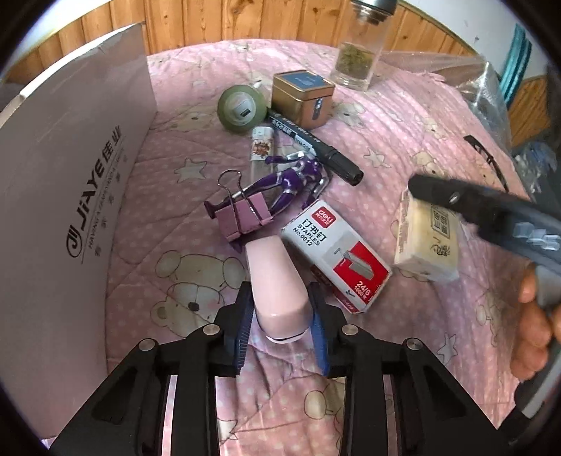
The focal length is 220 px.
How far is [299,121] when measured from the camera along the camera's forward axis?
189 mm

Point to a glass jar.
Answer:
[362,51]

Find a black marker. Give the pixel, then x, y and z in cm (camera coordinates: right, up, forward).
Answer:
(316, 147), at (3.1, 6.9, 17.5)

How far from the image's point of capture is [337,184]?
172 millimetres

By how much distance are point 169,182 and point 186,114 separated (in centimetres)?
9.9

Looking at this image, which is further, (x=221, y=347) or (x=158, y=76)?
(x=158, y=76)

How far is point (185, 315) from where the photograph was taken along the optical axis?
0.112 meters

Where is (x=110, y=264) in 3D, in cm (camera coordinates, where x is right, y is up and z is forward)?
(-12.0, -2.5, 11.7)

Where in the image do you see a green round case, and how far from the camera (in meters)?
[242,108], 0.165 meters

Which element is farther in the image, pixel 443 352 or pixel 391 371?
pixel 443 352

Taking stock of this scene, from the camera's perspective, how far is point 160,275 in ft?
0.395

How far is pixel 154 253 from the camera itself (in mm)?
126

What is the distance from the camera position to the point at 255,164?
6.62 inches

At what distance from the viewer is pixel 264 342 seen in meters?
0.111

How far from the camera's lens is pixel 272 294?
0.095 meters

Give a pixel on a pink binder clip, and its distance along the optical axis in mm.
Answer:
(242, 217), 140 mm

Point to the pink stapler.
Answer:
[276,281]

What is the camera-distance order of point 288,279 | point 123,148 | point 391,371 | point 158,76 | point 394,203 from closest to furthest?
point 391,371 < point 288,279 < point 123,148 < point 394,203 < point 158,76

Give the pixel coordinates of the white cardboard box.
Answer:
(66,210)

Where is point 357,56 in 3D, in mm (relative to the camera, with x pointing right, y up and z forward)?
(112, 250, 228)

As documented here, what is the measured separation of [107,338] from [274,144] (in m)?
0.201

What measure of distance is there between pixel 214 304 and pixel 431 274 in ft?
0.501

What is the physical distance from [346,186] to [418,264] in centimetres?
8.5
